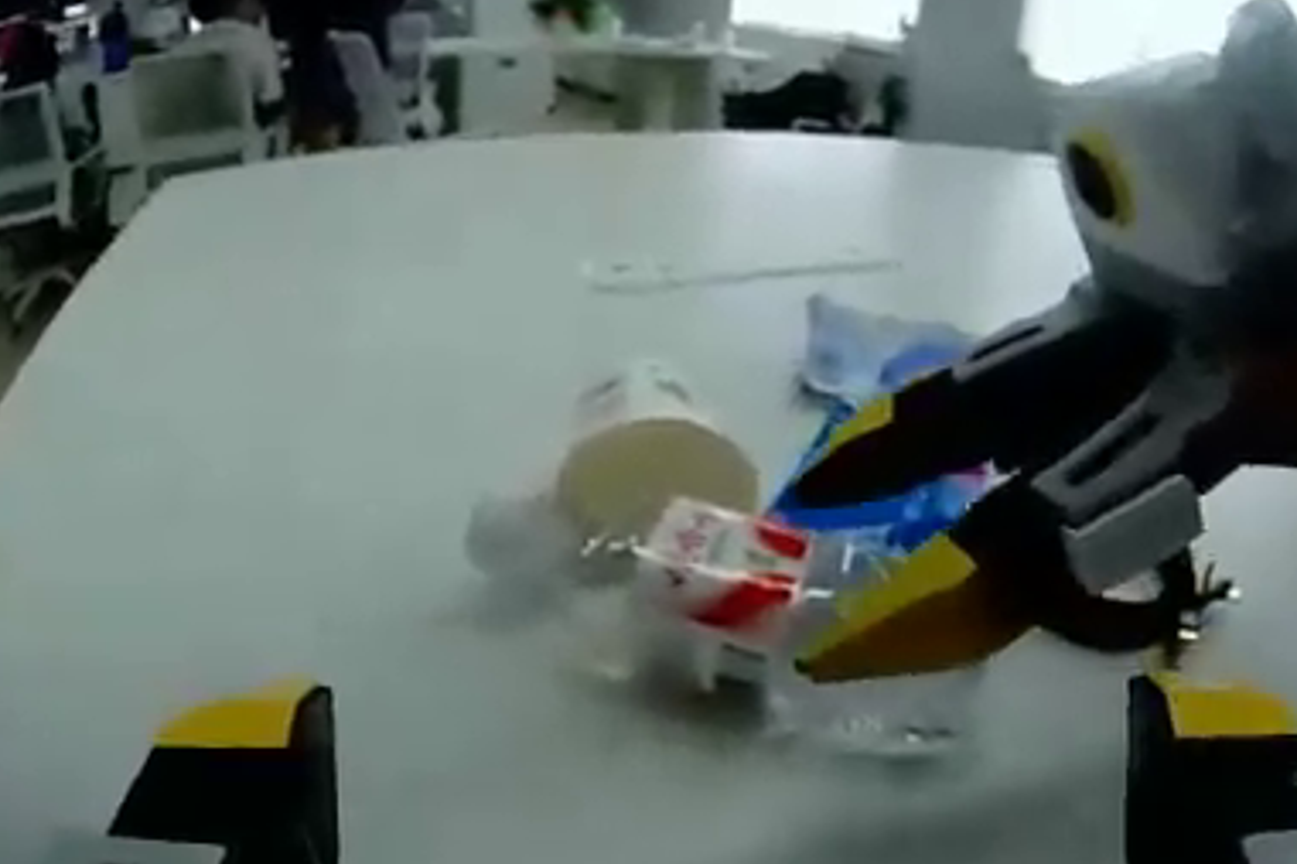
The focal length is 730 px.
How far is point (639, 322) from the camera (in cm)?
47.6
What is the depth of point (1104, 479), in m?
0.142
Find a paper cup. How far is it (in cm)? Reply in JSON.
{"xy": [650, 449], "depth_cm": 25.3}
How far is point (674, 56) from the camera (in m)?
3.252
